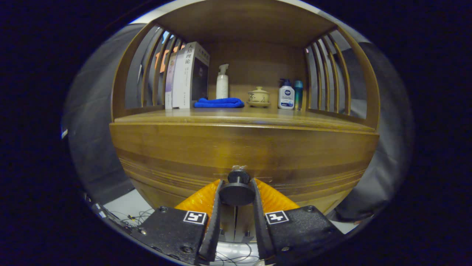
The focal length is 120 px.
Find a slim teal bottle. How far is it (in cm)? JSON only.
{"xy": [298, 95], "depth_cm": 40.9}
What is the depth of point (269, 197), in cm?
9.6
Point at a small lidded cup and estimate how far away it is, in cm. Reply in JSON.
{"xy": [259, 96], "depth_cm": 36.8}
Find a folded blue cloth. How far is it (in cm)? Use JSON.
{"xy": [218, 102], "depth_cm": 32.2}
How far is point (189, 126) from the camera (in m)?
0.128
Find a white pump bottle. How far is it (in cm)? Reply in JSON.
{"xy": [222, 81], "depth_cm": 38.8}
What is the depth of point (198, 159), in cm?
13.7
